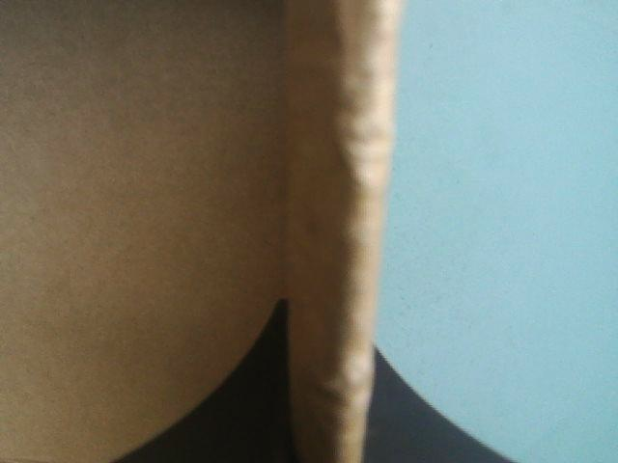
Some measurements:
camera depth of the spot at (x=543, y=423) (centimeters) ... 38.2
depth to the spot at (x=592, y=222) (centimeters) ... 42.1
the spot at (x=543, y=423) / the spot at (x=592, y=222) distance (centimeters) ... 17.5
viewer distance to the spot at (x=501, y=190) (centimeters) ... 41.0
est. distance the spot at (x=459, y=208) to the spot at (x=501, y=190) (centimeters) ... 4.3
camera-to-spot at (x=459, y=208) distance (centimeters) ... 40.1
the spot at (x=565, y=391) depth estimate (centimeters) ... 39.0
